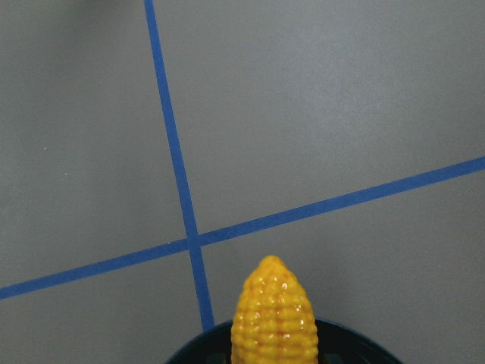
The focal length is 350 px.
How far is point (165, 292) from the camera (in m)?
0.288
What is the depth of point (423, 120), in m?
0.295
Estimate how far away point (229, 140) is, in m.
0.322
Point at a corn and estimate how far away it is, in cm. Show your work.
Pixel: (273, 330)
Edges: (236, 309), (311, 309)
Size in the image = 311 - 236 = 75 px
Real size ~ 3.6 cm
Distance from the camera = focal length * real size / size in the image = 350 * 3.6 / 75 = 16.8 cm
